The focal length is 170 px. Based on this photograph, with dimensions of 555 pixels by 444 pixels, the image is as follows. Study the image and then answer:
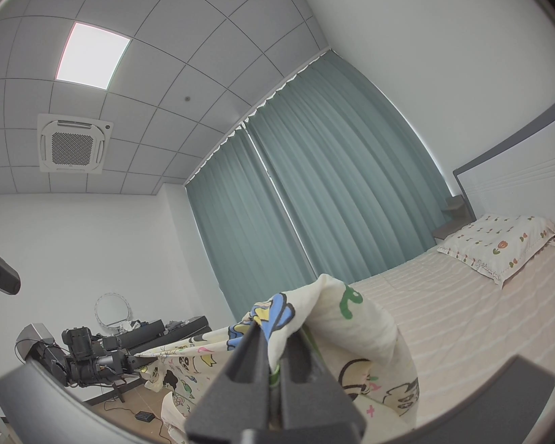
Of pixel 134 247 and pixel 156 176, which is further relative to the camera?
pixel 156 176

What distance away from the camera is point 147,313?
6.392 ft

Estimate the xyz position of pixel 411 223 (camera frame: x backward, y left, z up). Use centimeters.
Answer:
(-145.9, -129.7, -0.6)

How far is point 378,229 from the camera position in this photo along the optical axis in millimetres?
1615

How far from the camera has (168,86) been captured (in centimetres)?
137.2

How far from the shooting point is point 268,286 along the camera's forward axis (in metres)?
2.295

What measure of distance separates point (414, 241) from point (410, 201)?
395 millimetres

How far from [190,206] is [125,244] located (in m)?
1.348

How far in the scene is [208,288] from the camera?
8.502 feet

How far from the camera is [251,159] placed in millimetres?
2344

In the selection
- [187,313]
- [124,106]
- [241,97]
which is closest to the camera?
[124,106]

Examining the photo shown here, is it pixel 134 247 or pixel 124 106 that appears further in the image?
pixel 134 247

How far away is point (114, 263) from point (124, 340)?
1.141 meters

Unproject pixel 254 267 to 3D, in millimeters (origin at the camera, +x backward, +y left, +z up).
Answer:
(-2405, 326, -648)

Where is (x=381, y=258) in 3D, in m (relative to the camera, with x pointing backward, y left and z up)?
(-1.602, -1.056, -0.363)

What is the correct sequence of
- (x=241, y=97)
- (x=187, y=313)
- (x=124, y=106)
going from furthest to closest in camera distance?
(x=187, y=313) > (x=241, y=97) > (x=124, y=106)

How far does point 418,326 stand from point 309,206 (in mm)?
1584

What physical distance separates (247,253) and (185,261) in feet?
3.411

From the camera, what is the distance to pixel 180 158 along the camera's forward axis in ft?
8.186

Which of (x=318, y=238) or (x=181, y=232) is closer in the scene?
(x=318, y=238)

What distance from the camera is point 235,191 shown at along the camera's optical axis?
2.511m

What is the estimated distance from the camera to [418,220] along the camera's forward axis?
1.424m

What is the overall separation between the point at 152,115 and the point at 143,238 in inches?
75.39
